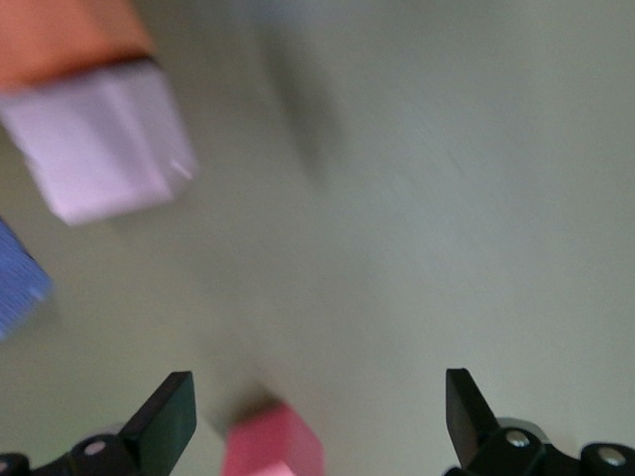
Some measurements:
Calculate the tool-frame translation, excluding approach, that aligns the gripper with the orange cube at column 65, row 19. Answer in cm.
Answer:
11.3 centimetres left, 14.4 centimetres up
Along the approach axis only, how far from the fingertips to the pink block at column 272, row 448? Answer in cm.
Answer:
14.0 centimetres
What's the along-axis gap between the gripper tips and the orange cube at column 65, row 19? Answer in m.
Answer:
0.040 metres
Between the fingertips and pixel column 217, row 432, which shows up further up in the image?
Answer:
the fingertips
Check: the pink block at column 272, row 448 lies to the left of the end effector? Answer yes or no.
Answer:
yes
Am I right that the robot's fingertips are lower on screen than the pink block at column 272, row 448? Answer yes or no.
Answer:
no
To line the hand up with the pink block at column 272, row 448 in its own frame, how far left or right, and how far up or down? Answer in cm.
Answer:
4.6 centimetres left, 12.9 centimetres down
